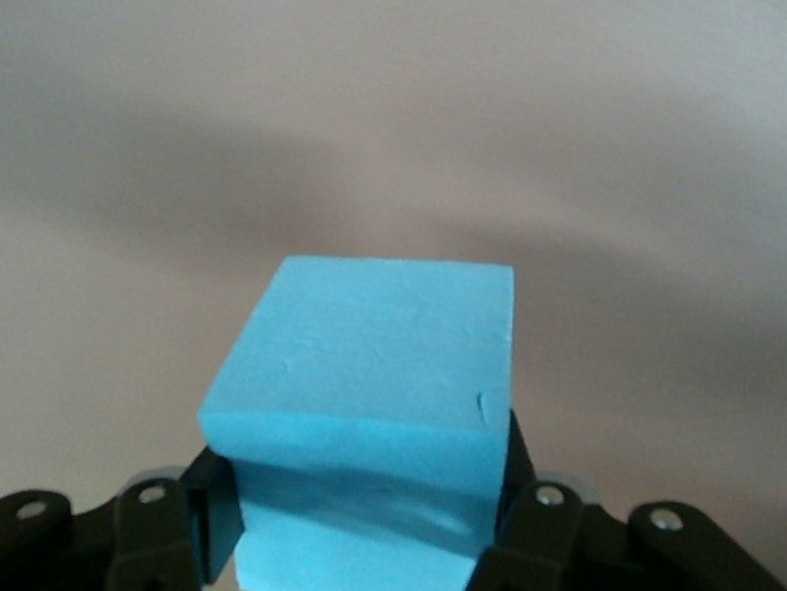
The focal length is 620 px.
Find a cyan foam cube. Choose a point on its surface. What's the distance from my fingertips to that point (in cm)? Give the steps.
Where the fingertips would meet: at (373, 455), depth ≈ 16.4 cm
Cyan foam cube: at (355, 407), depth ≈ 12.0 cm
Forward = object depth - fingertip depth = 12.0 - 16.4 = -4.4 cm
Right of the fingertips ≈ -0.1 cm
Down from the fingertips ≈ -2.6 cm
Distance = √(forward² + right² + down²) = √((-4.4)² + (-0.1)² + (-2.6)²) = 5.1 cm
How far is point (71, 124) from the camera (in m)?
0.280
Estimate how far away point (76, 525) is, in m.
0.109
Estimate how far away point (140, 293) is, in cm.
31.0
